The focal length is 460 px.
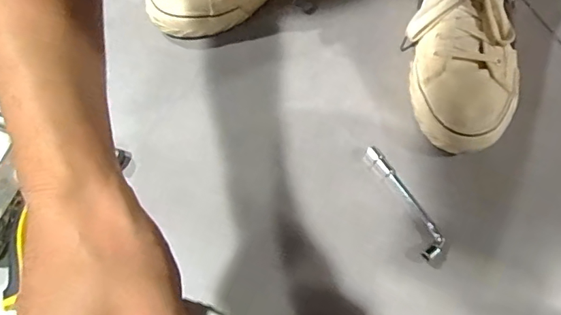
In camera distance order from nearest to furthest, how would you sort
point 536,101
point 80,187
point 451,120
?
1. point 80,187
2. point 451,120
3. point 536,101

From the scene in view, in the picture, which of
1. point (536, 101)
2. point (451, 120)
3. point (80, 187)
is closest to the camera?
point (80, 187)

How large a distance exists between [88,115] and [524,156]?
15.90 inches

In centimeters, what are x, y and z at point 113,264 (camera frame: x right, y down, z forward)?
(-6.4, 4.0, 17.6)

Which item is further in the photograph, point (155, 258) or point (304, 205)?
point (304, 205)

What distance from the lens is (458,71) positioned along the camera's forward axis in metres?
0.423

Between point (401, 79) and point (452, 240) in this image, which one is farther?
point (401, 79)

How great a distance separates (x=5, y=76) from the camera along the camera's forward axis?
181 millimetres

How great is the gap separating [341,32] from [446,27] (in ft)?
0.359

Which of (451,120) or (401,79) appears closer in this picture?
(451,120)

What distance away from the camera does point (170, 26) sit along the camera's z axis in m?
0.456

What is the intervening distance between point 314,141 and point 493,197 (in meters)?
0.171

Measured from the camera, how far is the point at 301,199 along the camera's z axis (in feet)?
1.416

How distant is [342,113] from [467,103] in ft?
0.375

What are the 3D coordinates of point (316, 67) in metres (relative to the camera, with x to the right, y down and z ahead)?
(0.037, -0.095, 0.471)

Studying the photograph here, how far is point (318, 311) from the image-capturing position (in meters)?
0.398

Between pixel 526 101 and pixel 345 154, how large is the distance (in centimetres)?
19.2

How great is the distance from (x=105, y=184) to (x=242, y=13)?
0.330 m

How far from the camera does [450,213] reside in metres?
0.428

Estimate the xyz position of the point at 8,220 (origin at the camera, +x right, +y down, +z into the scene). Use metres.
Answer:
(-0.228, 0.052, 0.377)

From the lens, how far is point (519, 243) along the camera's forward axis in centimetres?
42.3

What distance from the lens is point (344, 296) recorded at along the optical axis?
403 mm

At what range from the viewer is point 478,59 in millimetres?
429
